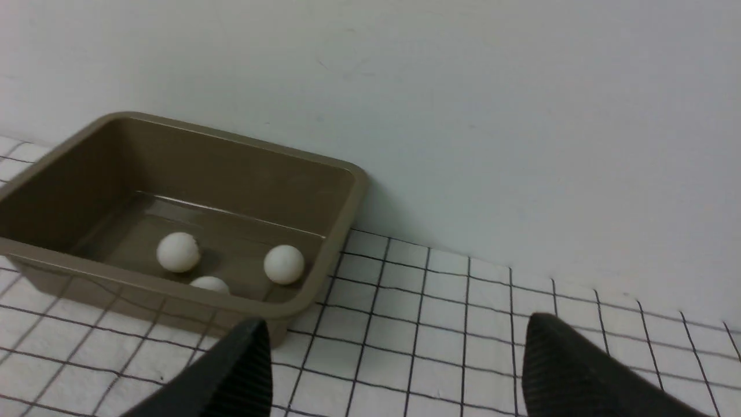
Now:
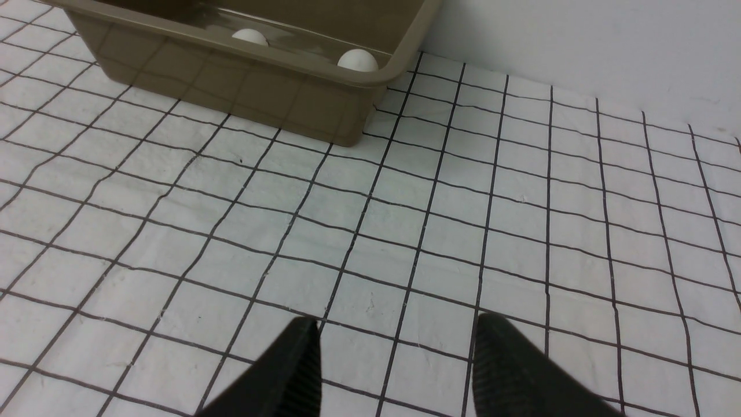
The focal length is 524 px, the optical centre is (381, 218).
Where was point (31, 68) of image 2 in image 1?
out of view
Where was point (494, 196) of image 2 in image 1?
[411, 393]
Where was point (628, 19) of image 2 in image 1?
[528, 206]
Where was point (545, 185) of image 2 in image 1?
[460, 375]
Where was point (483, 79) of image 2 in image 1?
[406, 254]
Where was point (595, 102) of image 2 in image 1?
[509, 273]
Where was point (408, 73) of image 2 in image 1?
[335, 253]
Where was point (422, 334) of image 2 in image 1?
out of view
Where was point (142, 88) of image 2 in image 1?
[70, 299]
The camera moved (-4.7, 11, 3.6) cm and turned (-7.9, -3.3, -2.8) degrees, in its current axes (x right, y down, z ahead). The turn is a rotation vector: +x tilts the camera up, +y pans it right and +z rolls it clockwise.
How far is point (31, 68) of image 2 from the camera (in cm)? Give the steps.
Match in image 1: out of view, so can't triangulate
Depth by eye ~ 47.9 cm
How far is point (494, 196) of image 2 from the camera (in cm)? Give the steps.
Match in image 1: (411, 393)
Lens distortion: small
With the camera's turn undone = (411, 393) rotated by (7.9, 3.3, 2.8) degrees = (433, 318)
Disparity in y = 318 - 196 = 122 px
Pixels from centre = 318 - 218 = 100 px
Depth = (focal length * move down - pixels from centre * move ahead) / disparity = (524 * 11 - 100 * 3.6) / 122 = (5764 - 360) / 122 = 5404 / 122 = 44.3 cm
